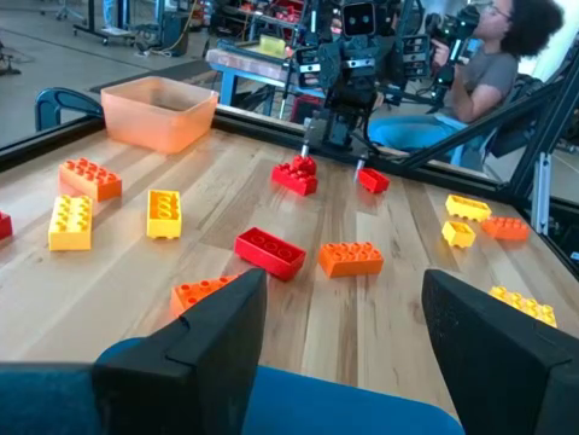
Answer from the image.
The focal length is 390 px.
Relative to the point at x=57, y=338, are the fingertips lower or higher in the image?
In the image, the fingertips appear higher than the point at x=57, y=338.

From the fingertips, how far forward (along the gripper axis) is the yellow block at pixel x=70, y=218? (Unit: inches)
Something like 9.3 in.

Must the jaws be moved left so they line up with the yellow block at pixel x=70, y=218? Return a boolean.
True

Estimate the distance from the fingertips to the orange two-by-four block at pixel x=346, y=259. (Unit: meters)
Around 0.296 m to the orange two-by-four block at pixel x=346, y=259.

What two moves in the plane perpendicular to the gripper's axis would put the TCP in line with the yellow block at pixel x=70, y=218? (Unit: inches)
To center the yellow block at pixel x=70, y=218 on the tool axis, the gripper moves 9.2 in to the left and 2.5 in down.

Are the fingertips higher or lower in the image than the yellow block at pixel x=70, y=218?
In the image, the fingertips appear lower than the yellow block at pixel x=70, y=218.

